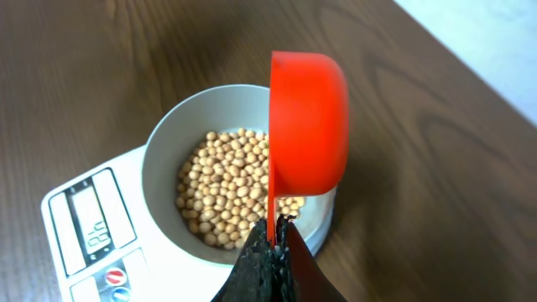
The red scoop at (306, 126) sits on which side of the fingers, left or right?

Right.

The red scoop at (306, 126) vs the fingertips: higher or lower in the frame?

Higher.

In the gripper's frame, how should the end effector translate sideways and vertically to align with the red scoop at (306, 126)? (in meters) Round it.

Right by 0.01 meters and up by 0.04 meters.

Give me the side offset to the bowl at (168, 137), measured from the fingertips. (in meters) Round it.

Left by 0.07 meters.

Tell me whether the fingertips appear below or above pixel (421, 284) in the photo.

Above.

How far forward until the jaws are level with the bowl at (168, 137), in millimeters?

98 millimeters.

